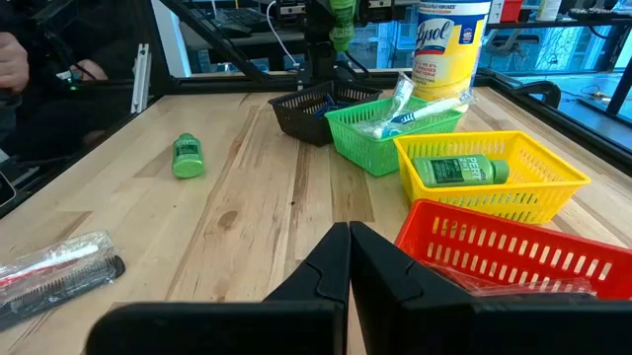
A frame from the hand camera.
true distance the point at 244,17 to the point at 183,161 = 0.982m.
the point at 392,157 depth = 0.395m.
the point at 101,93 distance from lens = 0.762m.
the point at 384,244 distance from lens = 0.085m.
